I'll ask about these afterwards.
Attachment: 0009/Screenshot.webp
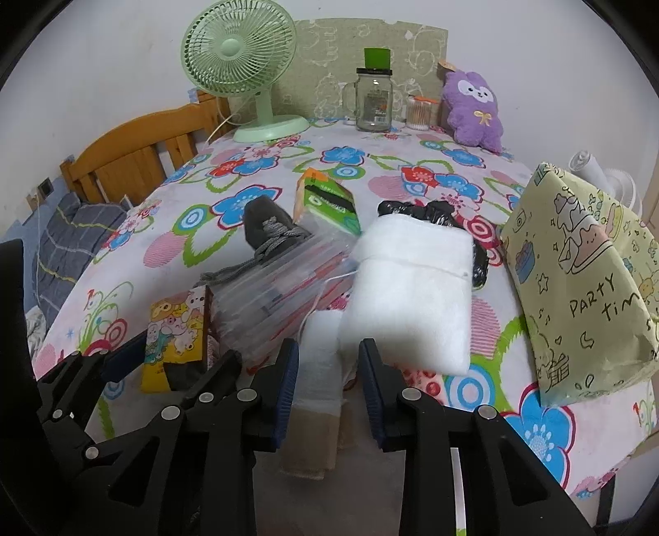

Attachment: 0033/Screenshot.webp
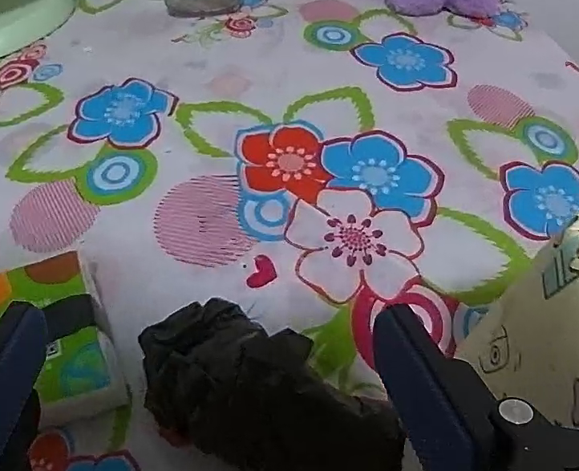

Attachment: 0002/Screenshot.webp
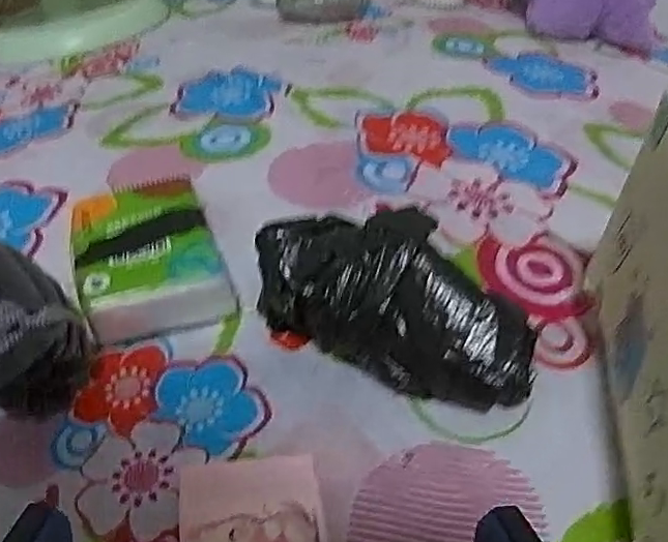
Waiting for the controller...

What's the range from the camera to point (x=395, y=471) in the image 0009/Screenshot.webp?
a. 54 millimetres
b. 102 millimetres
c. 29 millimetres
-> b
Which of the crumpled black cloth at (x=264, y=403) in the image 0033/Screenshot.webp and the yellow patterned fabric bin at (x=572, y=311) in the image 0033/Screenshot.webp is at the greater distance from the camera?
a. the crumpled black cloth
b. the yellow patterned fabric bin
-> a
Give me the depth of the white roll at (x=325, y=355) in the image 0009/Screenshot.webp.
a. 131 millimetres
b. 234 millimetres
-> a
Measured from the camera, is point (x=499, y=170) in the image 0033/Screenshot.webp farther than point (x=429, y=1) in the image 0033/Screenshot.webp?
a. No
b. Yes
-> a
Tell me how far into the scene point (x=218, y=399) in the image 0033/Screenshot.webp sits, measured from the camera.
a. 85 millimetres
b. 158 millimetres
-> b
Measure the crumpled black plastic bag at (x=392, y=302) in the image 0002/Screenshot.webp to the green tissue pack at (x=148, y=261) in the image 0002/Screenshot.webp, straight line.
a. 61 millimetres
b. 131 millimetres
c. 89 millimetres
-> c
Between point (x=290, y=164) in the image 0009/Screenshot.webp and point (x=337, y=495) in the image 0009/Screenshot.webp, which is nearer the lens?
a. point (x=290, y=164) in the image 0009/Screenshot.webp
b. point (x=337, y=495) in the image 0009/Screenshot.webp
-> b
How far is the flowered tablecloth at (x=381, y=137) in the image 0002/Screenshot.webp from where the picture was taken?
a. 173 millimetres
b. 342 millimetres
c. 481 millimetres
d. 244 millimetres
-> b
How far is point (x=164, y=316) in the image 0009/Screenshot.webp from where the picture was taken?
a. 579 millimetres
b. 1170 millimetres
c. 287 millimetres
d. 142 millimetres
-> d
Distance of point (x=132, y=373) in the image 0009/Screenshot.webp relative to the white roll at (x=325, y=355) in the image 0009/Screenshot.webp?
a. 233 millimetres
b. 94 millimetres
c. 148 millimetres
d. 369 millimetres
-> c
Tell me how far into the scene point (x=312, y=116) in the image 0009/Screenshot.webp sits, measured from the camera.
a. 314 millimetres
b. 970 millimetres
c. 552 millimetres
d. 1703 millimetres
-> c
